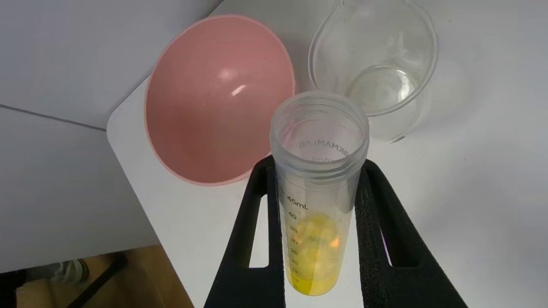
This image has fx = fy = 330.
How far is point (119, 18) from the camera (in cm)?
31.9
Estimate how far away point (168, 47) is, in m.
0.299
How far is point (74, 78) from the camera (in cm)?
34.4
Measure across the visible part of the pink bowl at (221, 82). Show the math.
Real size ≈ 14.8 cm
Edge pixels: (182, 178), (251, 19)
Size in the image = √((251 − 182)² + (178 − 19)²) = 173 px
